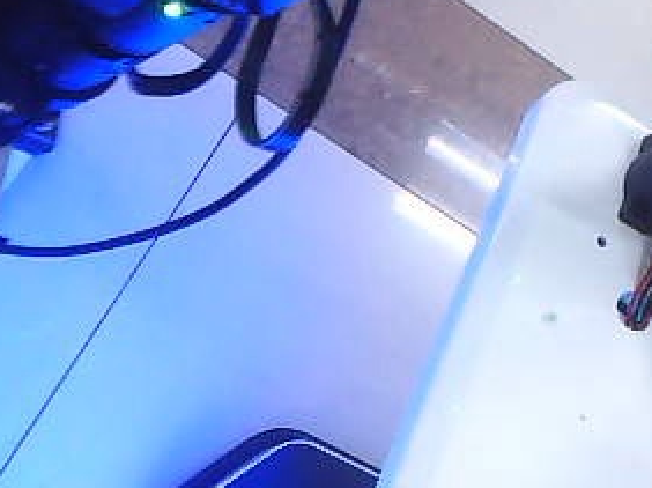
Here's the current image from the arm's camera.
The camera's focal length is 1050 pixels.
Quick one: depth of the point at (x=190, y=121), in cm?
126.3 cm.

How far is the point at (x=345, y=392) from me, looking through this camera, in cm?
123.5 cm.

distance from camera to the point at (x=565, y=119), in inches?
20.6 in.

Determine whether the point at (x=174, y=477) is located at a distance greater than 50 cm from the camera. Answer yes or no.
Yes.

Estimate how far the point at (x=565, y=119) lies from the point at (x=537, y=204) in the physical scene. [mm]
52 mm.

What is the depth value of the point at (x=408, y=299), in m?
1.292 m.

